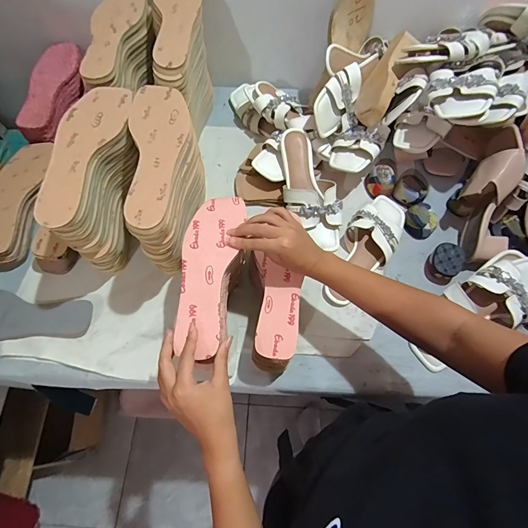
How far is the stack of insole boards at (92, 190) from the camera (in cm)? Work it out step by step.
Edge pixels: (116, 87), (97, 267)
True span ~ 29.7 cm
Span in pixels = sqrt((116 - 97)**2 + (267 - 87)**2) = 181 px
Focal length ~ 330 px
Distance = focal length * true span / span in pixels = 330 * 29.7 / 181 = 54.1 cm
